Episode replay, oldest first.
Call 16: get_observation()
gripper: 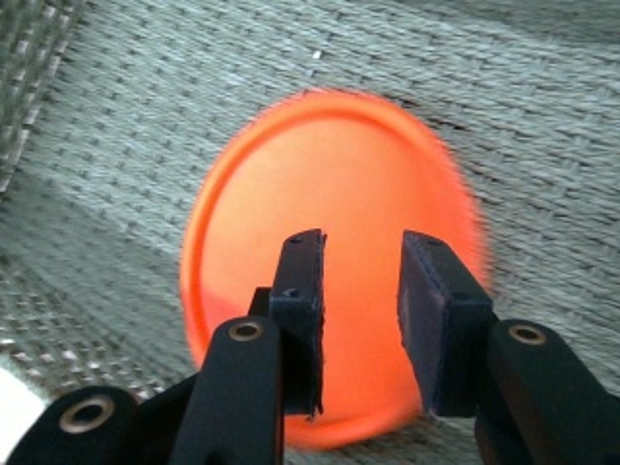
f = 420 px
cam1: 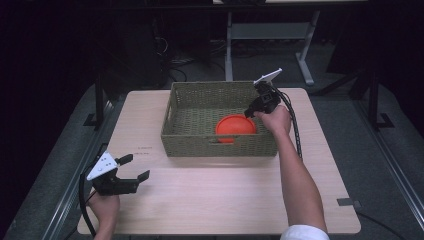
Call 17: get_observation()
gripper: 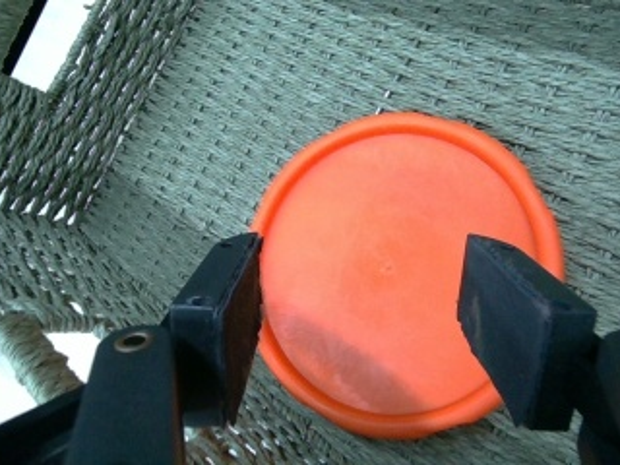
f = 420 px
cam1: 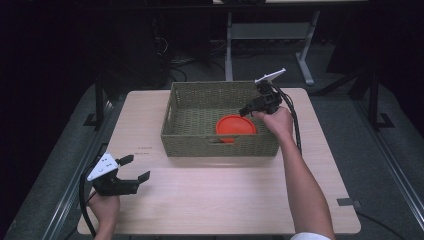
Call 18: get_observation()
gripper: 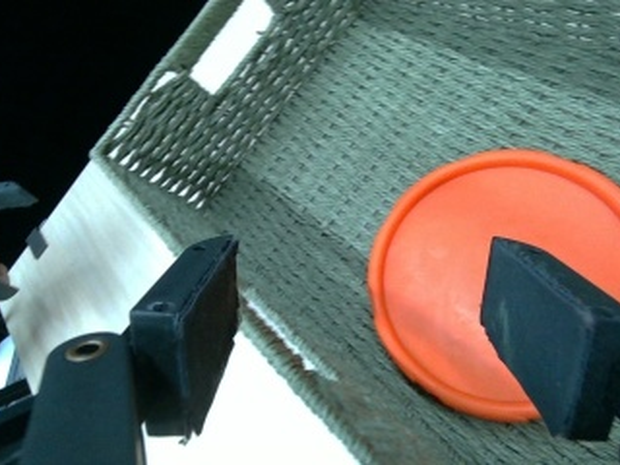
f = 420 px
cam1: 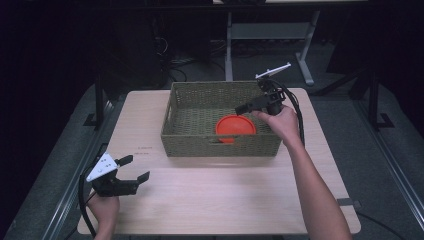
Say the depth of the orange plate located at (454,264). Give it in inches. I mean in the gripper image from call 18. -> Approximately 9.6in.
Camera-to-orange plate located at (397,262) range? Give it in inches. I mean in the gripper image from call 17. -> Around 7.7in.
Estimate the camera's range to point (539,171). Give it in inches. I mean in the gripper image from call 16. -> Point (539,171) sits about 6.7in away.
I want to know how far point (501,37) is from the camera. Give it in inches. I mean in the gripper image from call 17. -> 8.2in.
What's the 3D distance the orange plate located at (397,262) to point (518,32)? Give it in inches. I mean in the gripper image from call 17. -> Around 5.1in.
